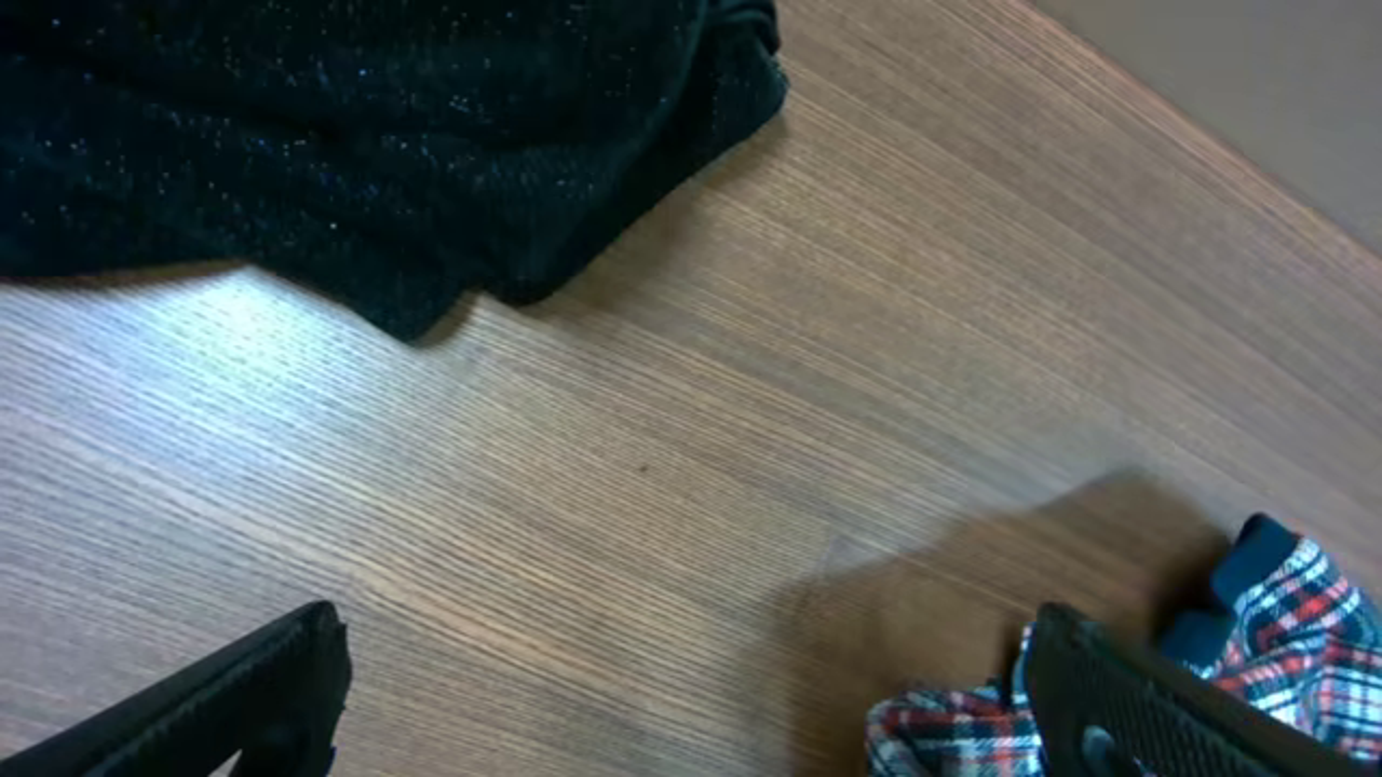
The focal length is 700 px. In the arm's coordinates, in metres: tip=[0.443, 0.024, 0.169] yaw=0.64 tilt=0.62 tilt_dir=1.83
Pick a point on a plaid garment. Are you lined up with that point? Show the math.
Plaid garment: pixel (1288, 648)
Going straight down, the gripper lands at: (568, 530)
Error right in the picture ~ 0.321 m
Error up in the picture ~ -0.056 m
Picture right, in the arm's axes = (cos(yaw), sin(yaw)) = (cos(0.64), sin(0.64)) = (0.802, 0.597)
Picture up, in the arm's axes = (-sin(yaw), cos(yaw)) = (-0.597, 0.802)
Move = error right * picture right + error up * picture up = 0.321 * (0.802, 0.597) + (-0.056) * (-0.597, 0.802) = (0.291, 0.147) m
New position = tip + move = (0.443, 0.024) + (0.291, 0.147) = (0.734, 0.171) m
Length of the move = sqrt(0.291**2 + 0.147**2) = 0.326 m
Lined up (within 0.02 m)? 0.326 >= 0.02, so no
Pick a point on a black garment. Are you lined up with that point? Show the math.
Black garment: pixel (415, 150)
Going straight down, the gripper lands at: (568, 530)
Error right in the picture ~ -0.053 m
Error up in the picture ~ 0.116 m
Picture right, in the arm's axes = (cos(yaw), sin(yaw)) = (cos(0.64), sin(0.64)) = (0.802, 0.597)
Picture up, in the arm's axes = (-sin(yaw), cos(yaw)) = (-0.597, 0.802)
Move = error right * picture right + error up * picture up = -0.053 * (0.802, 0.597) + 0.116 * (-0.597, 0.802) = (-0.112, 0.061) m
New position = tip + move = (0.443, 0.024) + (-0.112, 0.061) = (0.331, 0.085) m
Length of the move = sqrt((-0.112)**2 + 0.061**2) = 0.128 m
Lined up (within 0.02 m)? 0.128 >= 0.02, so no
